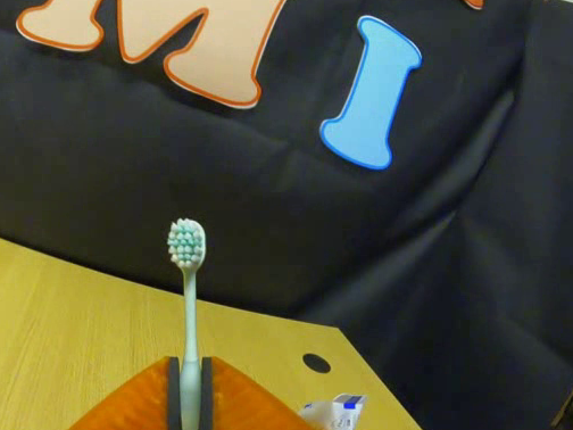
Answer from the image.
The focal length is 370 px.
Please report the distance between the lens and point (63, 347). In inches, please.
about 11.9 inches
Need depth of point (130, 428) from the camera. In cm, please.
about 8.0 centimeters
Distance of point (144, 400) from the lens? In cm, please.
about 9.7 centimeters
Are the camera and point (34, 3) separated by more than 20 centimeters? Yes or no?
yes
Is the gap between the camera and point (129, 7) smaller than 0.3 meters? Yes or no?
no
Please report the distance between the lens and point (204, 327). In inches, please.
about 19.0 inches
